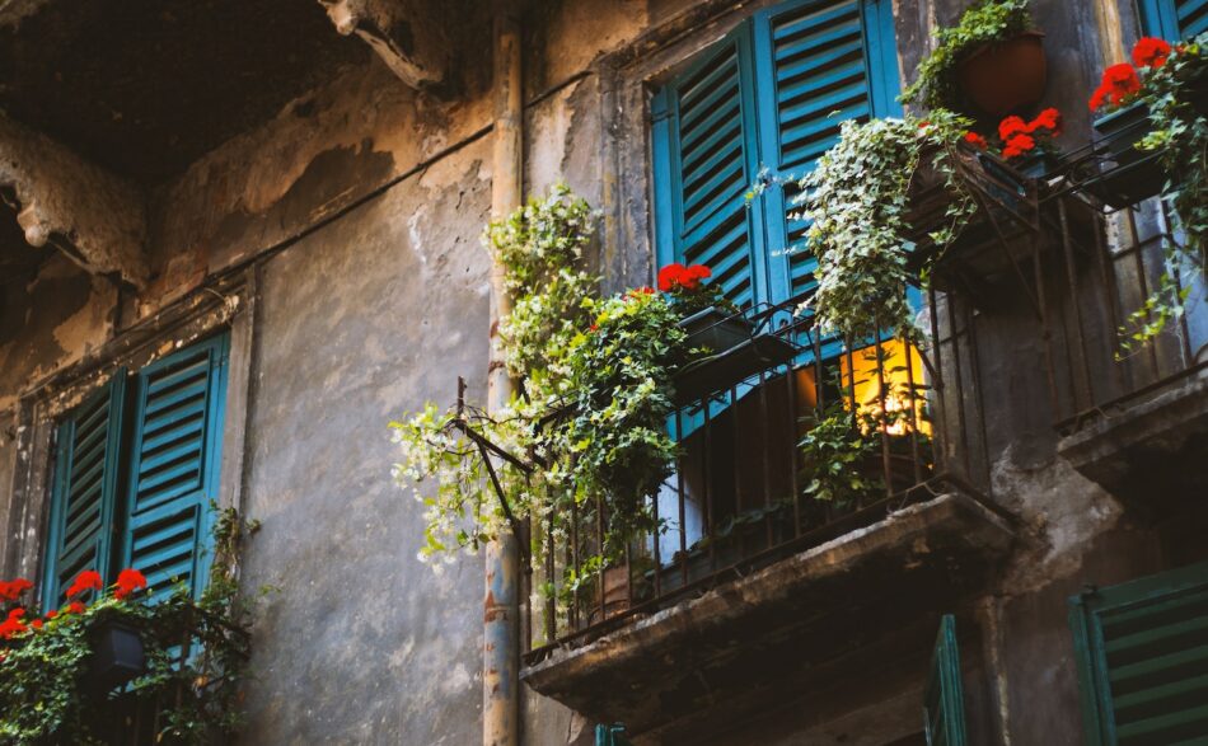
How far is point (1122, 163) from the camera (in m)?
6.797
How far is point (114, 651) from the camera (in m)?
8.898
